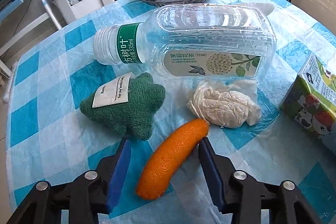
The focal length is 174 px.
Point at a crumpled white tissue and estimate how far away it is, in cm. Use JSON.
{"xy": [223, 107], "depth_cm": 12.4}
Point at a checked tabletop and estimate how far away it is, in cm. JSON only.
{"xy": [52, 135], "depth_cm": 15.0}
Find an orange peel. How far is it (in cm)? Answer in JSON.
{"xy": [171, 158], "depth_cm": 10.8}
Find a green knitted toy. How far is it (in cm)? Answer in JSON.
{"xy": [128, 104], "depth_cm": 12.5}
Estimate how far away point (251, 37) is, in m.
0.106
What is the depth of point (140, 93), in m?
0.129
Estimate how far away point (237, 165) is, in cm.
11.2
